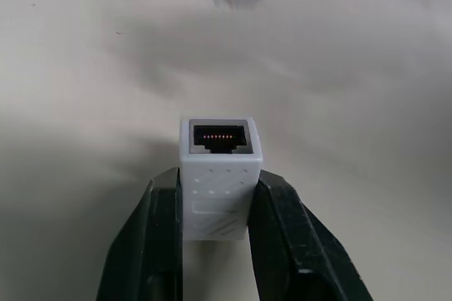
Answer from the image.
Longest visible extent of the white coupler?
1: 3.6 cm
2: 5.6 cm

1

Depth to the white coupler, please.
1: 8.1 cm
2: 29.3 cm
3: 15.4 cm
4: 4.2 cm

1

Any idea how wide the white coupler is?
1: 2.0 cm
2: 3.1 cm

1

